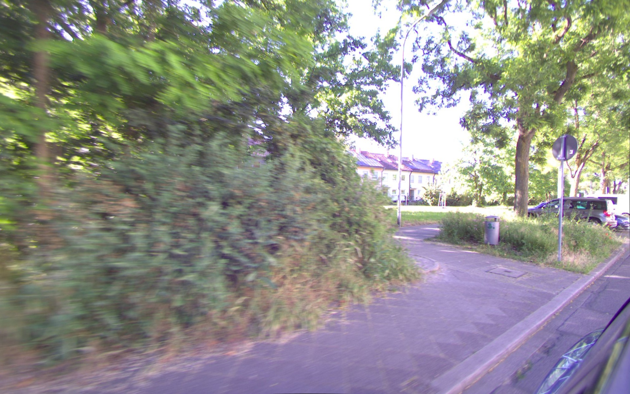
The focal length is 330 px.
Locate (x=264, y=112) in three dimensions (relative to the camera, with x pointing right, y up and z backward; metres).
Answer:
(-0.67, 1.12, -4.70)

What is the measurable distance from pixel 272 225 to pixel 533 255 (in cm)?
690

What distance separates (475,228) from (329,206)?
688cm

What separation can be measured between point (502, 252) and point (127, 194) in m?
8.40

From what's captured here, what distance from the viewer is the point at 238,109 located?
4.36 meters

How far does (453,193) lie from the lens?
4893 cm

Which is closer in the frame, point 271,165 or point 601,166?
point 271,165

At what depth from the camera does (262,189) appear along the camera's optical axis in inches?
152

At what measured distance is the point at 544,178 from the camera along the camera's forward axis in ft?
172

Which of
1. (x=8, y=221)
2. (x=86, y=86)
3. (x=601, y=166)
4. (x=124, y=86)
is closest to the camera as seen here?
(x=8, y=221)

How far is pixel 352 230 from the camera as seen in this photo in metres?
5.12

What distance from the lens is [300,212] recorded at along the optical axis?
3.91 meters

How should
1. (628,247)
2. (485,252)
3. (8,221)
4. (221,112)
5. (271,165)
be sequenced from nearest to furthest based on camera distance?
(8,221)
(271,165)
(221,112)
(485,252)
(628,247)

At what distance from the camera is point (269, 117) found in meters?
4.41

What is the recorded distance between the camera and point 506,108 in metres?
11.1

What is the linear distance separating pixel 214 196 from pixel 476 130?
38.1ft

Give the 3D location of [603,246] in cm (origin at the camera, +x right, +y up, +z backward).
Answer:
(808, -141, -898)

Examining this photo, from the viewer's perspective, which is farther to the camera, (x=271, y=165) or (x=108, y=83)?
(x=271, y=165)

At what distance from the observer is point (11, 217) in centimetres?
277

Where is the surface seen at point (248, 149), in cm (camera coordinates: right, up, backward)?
(-70, 47, -364)

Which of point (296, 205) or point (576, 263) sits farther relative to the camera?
point (576, 263)

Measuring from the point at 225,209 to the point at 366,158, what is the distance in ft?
182

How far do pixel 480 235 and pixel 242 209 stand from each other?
9320 mm
